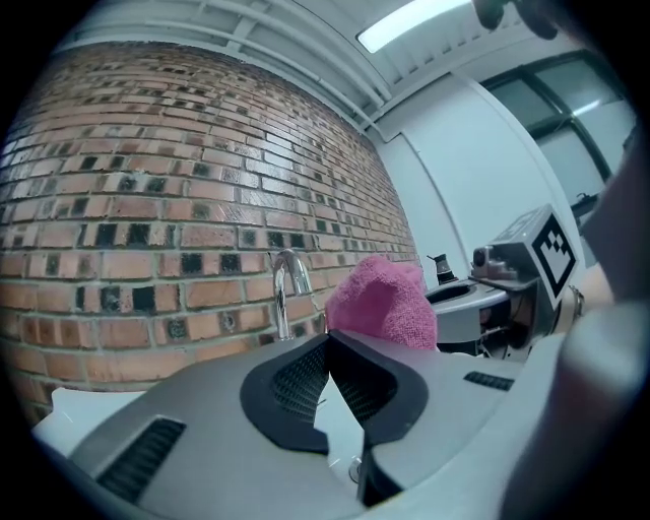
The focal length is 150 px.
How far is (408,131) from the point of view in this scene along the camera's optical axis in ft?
4.094

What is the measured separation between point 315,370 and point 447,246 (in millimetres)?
1472

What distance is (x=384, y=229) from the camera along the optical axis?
0.906 m

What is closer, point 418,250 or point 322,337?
point 322,337

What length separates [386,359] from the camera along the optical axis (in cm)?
6.6

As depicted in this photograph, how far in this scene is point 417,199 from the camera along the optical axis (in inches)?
50.46

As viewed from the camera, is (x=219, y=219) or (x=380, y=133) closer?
(x=219, y=219)

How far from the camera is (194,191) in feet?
0.895

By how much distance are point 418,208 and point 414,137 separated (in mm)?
793

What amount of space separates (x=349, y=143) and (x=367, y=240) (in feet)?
2.732

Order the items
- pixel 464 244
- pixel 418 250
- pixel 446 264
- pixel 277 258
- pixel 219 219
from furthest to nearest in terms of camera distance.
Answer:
pixel 418 250
pixel 464 244
pixel 446 264
pixel 219 219
pixel 277 258

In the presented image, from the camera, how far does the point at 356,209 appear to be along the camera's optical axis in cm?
73.5

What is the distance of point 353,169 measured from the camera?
87.8cm

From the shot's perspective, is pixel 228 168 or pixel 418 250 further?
pixel 418 250

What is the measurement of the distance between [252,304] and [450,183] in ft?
5.385

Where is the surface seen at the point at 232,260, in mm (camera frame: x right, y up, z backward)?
(-209, -6, -306)

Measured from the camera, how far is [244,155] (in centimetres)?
38.4

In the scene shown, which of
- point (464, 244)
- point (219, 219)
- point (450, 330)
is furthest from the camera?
point (464, 244)

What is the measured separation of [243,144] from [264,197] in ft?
0.702

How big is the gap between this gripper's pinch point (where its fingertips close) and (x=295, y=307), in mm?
292

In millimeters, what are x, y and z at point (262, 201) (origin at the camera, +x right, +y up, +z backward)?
(-180, 157, -395)

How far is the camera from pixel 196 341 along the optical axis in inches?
8.39

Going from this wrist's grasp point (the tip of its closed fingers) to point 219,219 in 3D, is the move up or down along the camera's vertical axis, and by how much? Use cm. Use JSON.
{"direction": "up", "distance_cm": 14.1}

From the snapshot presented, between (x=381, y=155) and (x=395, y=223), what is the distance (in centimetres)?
101.8

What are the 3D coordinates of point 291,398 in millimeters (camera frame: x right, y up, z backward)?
(-19, -76, -64)

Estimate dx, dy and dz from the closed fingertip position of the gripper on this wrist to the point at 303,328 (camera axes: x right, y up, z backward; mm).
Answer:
(-70, -132, -265)

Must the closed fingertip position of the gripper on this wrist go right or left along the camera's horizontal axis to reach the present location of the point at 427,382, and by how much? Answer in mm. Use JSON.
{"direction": "right", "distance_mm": 32}
